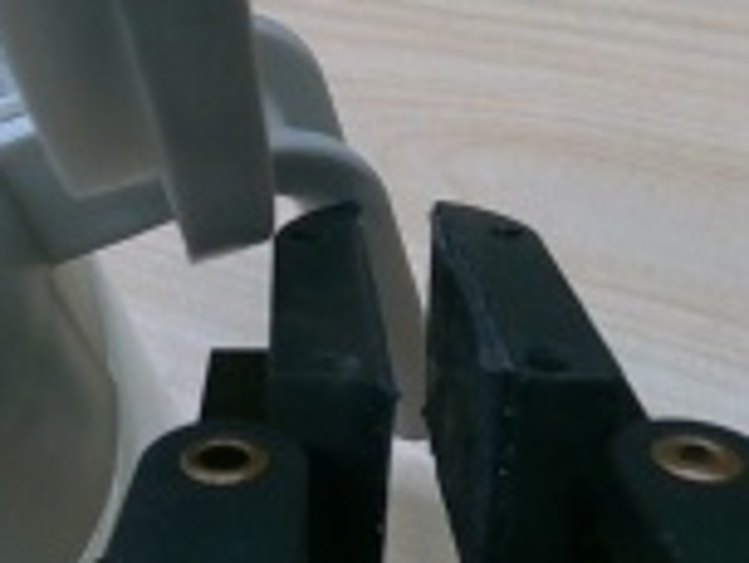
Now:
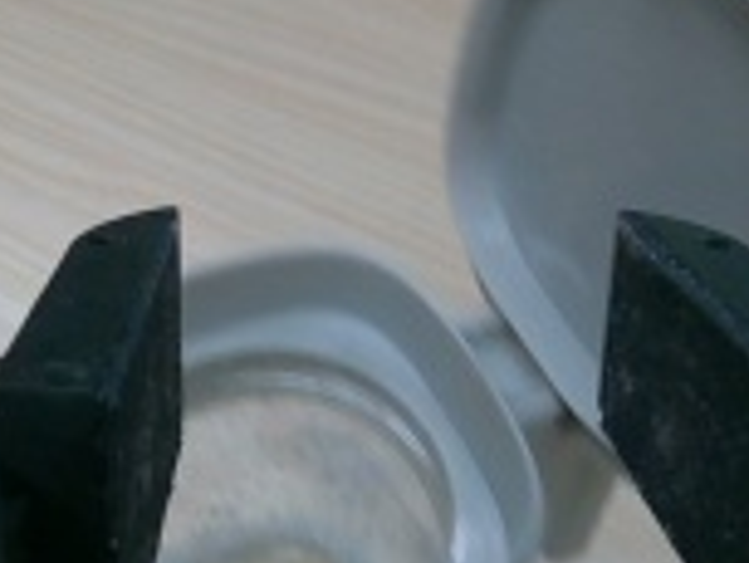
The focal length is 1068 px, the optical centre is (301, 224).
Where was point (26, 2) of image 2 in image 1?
out of view
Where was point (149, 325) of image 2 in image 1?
on the gripper
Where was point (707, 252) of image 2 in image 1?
on the gripper
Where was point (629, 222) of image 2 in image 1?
on the gripper
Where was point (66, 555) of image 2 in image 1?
on the gripper
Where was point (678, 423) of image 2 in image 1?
on the gripper
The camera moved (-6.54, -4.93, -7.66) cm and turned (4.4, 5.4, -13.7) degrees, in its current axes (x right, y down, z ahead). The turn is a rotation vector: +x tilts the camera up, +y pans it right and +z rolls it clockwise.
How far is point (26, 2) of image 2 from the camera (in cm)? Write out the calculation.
Same point in image 1: out of view, so can't triangulate
Estimated depth: about 40.8 cm
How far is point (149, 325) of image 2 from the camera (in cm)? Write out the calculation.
Same point in image 1: it moves with the camera, so can't triangulate
Estimated depth: about 8.4 cm
